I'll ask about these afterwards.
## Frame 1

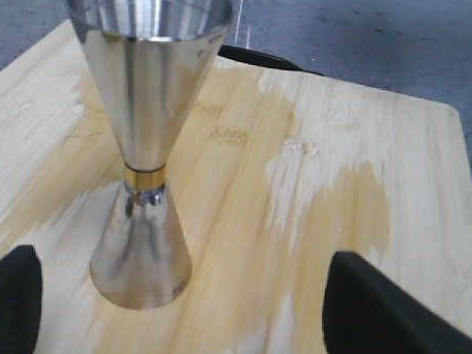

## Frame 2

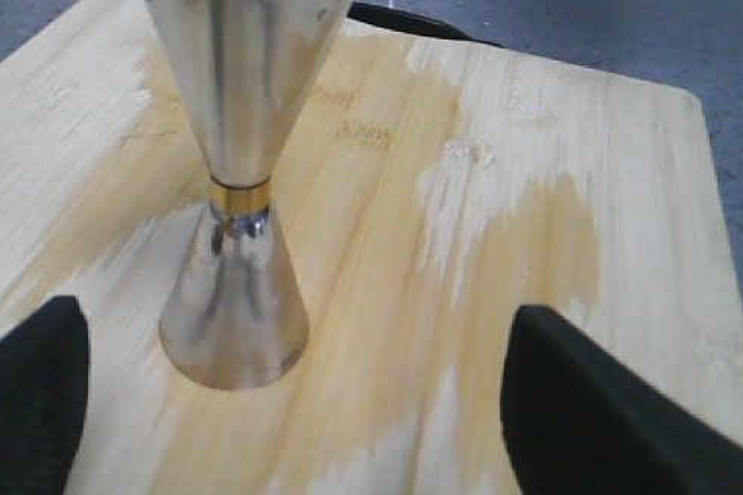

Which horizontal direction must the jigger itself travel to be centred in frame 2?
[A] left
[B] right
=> [B]
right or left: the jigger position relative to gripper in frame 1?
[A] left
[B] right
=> [A]
